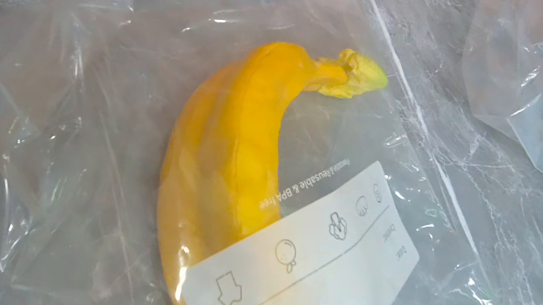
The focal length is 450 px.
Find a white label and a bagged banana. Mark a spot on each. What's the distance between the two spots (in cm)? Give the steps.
White label: pixel (297, 291), depth ≈ 16.9 cm
Bagged banana: pixel (239, 261), depth ≈ 16.2 cm
Gap across the image ≈ 2.5 cm
Depth gap = 16.9 - 16.2 = 0.7 cm
Straight-line distance = sqrt(gap across the image^2 + depth gap^2) = sqrt(2.5^2 + 0.7^2) = 2.6 cm
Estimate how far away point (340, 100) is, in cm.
29.2
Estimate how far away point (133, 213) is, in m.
0.224
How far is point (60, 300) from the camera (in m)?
0.202
